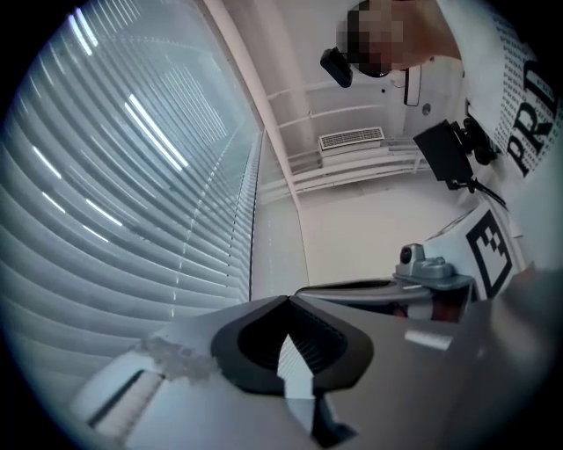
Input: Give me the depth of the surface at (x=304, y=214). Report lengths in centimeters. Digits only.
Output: 186.9
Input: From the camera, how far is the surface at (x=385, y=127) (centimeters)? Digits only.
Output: 153.3
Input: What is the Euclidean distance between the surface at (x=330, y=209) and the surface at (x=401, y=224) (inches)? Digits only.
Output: 41.2
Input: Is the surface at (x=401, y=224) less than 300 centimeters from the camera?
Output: Yep.
